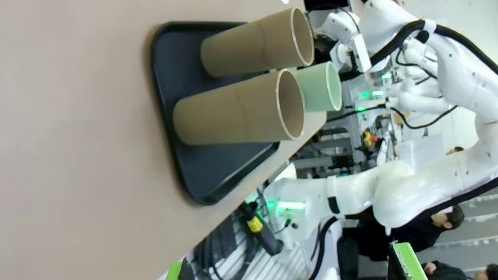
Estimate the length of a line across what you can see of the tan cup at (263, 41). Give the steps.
Actual size: about 17.1 cm
Endpoints: (201, 50), (312, 35)
Size in pixels = sqrt((312 - 201)^2 + (50 - 35)^2) = 112 px
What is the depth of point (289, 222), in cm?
99.9
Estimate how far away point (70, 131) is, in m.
0.325
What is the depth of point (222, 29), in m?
0.611
